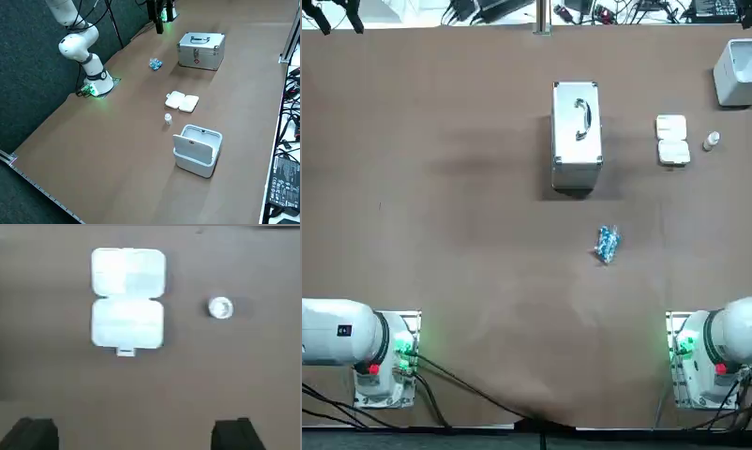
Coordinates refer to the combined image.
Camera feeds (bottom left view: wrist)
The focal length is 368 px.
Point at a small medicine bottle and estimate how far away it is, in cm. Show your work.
Location: (219, 306)
Endpoints: (206, 307), (234, 307)
Size in pixels = 234 - 206 = 28 px
True size ~ 4.4 cm
Distance = focal length * true size / size in pixels = 368 * 4.4 / 28 = 57.8 cm
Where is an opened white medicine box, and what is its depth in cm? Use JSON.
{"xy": [126, 300], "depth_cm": 57.3}
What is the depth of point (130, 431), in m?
0.62
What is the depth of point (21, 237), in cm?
57.7
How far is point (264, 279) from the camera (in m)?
0.57
